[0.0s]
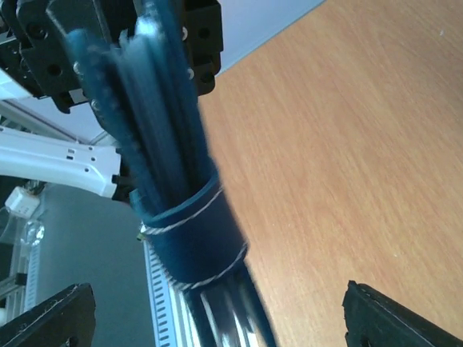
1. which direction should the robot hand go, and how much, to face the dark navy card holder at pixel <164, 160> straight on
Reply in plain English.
0.012 meters left and 0.047 meters up in the end effector's frame.
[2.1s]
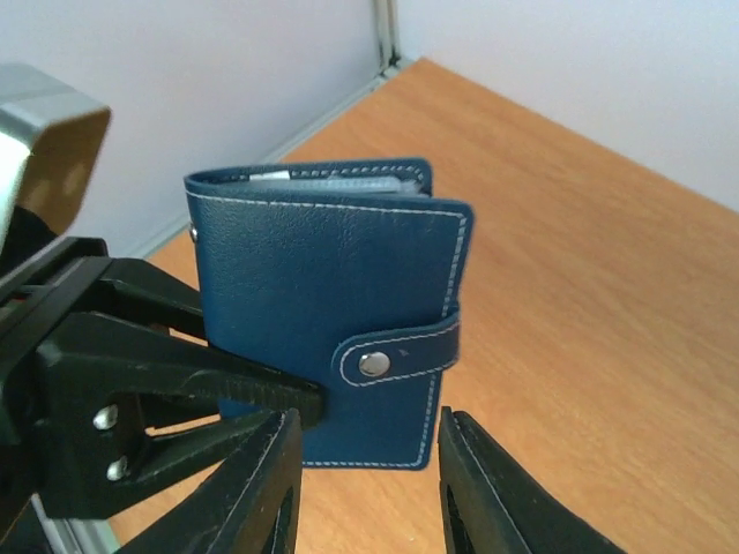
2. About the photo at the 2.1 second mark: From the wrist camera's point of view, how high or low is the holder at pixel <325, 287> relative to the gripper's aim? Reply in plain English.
Offset is 0.011 meters up.
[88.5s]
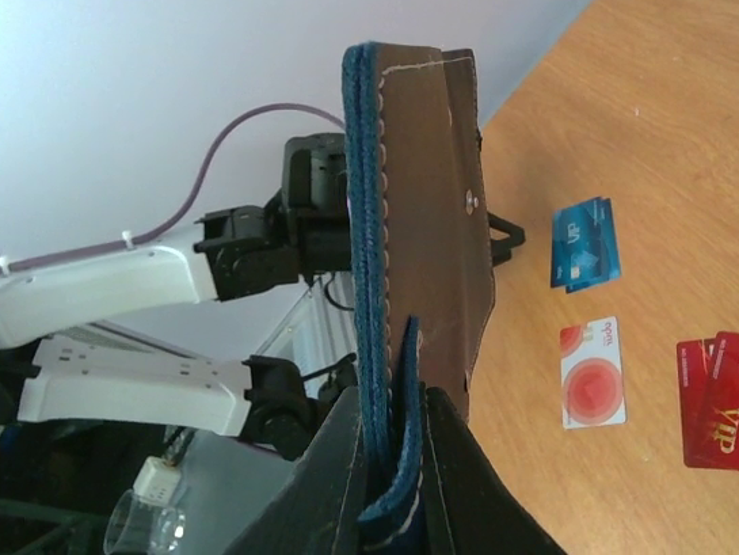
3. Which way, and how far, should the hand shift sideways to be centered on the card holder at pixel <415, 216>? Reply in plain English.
Around 0.004 meters right.
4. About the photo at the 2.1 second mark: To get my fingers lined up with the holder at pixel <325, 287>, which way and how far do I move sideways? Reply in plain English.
0.013 meters left or so.
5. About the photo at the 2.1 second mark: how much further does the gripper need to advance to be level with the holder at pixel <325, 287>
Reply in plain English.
Approximately 0.046 meters.
